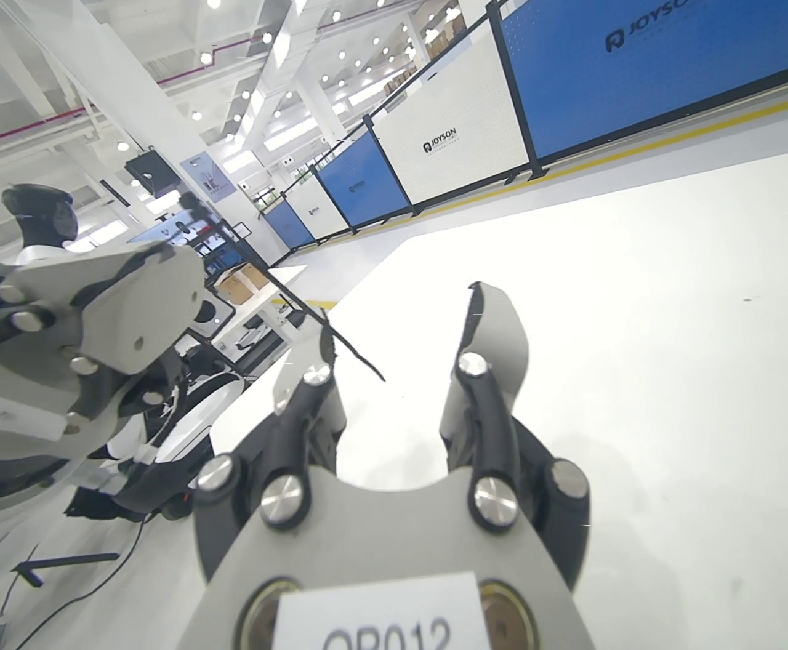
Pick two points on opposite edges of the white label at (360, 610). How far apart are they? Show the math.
Physical size ≈ 3.3 cm
Endpoints: (277, 610), (481, 610)
Size in pixels = 481 - 277 = 204 px
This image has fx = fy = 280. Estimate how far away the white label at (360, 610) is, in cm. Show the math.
Depth = focal length * physical size / size in pixels = 280 * 3.3 / 204 = 4.5 cm
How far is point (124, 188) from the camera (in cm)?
414.2
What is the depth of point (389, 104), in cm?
253.0
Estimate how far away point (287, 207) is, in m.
4.23
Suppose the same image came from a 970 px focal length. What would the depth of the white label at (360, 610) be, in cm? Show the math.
Depth = focal length * physical size / size in pixels = 970 * 3.3 / 204 = 15.7 cm
